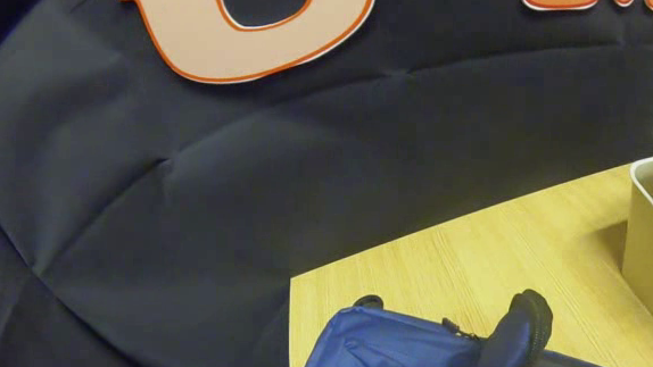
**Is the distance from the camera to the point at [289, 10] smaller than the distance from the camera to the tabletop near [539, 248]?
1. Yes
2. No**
1

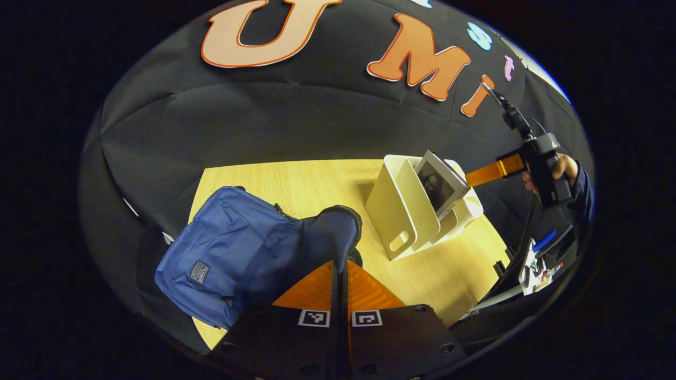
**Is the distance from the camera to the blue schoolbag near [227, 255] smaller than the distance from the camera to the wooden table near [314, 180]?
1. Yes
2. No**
1

